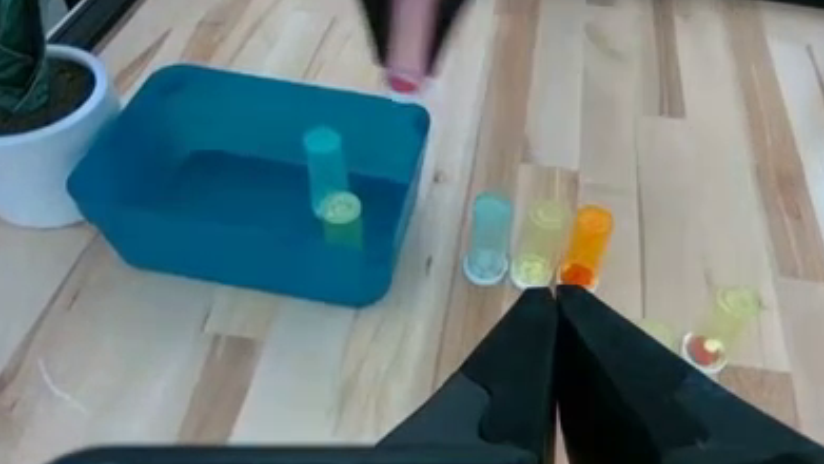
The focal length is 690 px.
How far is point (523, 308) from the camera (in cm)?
9.5
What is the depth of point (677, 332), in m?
0.42
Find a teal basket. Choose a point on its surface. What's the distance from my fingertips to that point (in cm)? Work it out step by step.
Where the fingertips would meet: at (560, 317), depth ≈ 11.0 cm
Teal basket: at (190, 182), depth ≈ 46.0 cm
Ahead = object depth - fingertip depth = 46.0 - 11.0 = 35.0 cm
Right of the fingertips ≈ -21.7 cm
Down from the fingertips ≈ -3.0 cm
Distance = √(ahead² + right² + down²) = √(35.0² + (-21.7)² + (-3.0)²) = 41.3 cm
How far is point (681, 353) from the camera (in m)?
0.41
